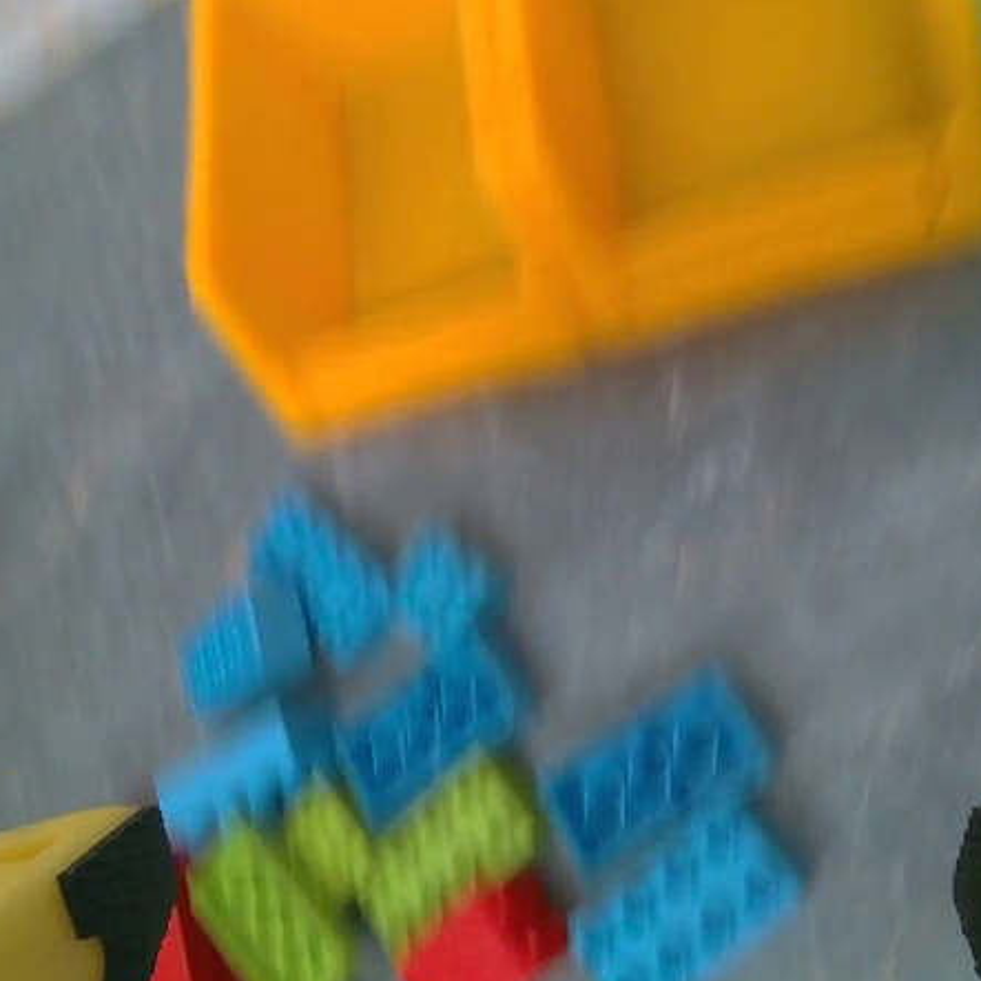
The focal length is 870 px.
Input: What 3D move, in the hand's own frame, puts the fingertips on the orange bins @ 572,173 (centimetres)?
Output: 0.4 cm right, 5.3 cm up and 20.6 cm forward
